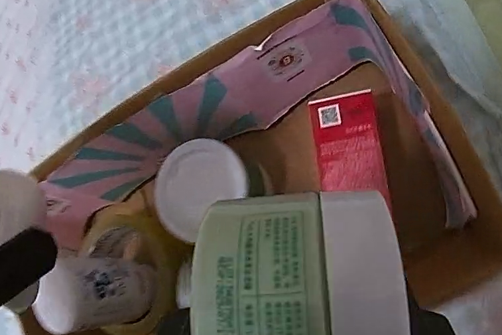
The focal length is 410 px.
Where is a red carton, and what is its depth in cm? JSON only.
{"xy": [343, 121], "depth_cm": 24.9}
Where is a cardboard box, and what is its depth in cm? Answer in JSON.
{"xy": [439, 247], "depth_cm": 23.6}
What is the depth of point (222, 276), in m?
0.085
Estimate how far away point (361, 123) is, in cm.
24.6
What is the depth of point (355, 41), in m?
0.255
